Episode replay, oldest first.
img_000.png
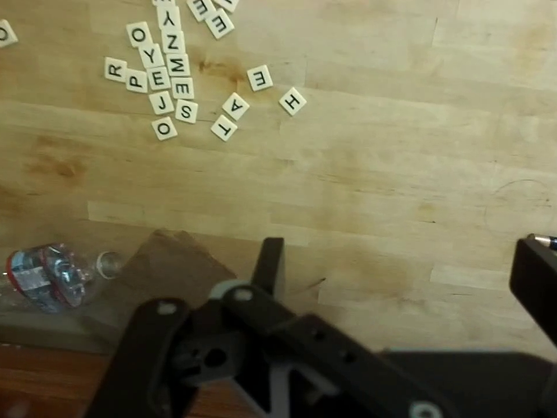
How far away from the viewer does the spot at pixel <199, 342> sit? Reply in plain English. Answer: It's about 111 mm away.
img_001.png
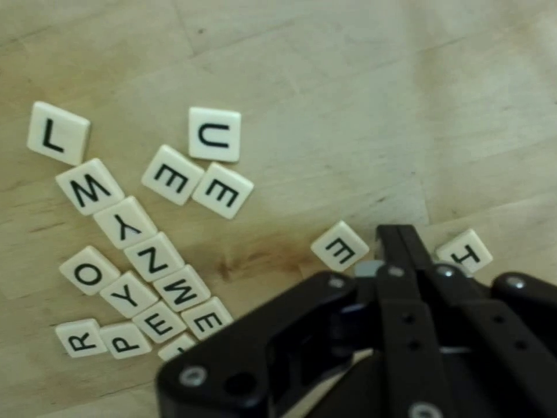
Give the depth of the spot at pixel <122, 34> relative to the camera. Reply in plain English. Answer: 151 mm or so.
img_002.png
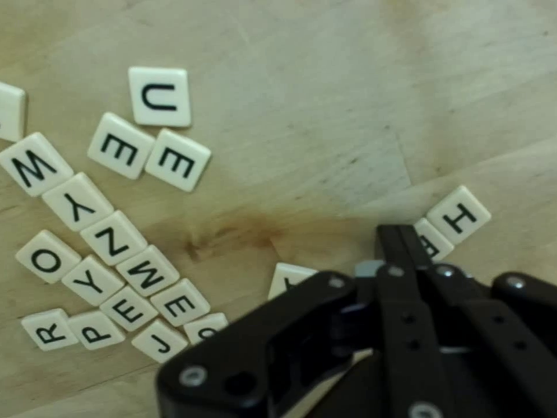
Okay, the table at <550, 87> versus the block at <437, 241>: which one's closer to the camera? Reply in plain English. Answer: The table is closest.
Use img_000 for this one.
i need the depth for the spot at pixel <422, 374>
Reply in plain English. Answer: Estimated at 85 mm.
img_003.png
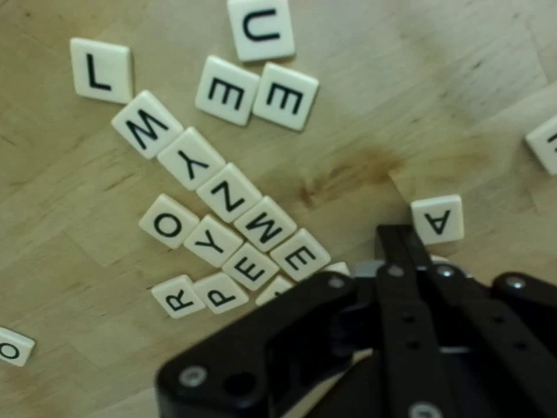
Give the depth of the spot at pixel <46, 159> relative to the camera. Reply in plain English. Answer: Around 174 mm.
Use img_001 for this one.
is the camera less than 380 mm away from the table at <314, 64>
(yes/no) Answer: Yes.
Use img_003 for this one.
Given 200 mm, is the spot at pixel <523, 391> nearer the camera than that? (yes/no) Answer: Yes.
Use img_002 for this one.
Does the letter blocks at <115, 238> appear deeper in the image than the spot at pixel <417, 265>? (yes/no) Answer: Yes.
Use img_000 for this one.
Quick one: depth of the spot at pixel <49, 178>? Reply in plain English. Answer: I'd say 452 mm.
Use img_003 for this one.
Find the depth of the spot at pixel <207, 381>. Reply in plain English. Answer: Maybe 85 mm.
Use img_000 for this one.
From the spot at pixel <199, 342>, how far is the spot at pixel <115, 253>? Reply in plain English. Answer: Close to 390 mm.
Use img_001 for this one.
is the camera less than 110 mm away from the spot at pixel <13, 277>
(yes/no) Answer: No.
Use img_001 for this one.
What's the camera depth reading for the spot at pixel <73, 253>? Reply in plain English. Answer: Around 192 mm.
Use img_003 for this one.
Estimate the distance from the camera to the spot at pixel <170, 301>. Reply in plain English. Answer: Its depth is about 197 mm.
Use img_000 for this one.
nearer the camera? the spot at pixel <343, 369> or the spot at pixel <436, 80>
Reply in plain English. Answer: That would be the spot at pixel <343, 369>.
